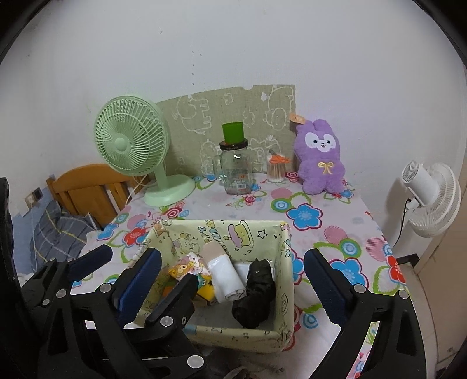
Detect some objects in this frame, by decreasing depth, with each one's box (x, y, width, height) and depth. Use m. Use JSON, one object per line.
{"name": "wooden chair", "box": [46, 164, 104, 63], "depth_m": 0.724}
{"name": "cotton swab container", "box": [266, 154, 20, 29], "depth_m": 0.495}
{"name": "glass mason jar", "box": [213, 139, 40, 56], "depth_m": 0.437}
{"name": "purple plush toy", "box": [290, 115, 55, 80], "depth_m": 0.415}
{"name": "green desk fan", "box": [94, 96, 101, 111], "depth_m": 0.331}
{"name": "black plastic bag", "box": [232, 259, 44, 70], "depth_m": 0.172}

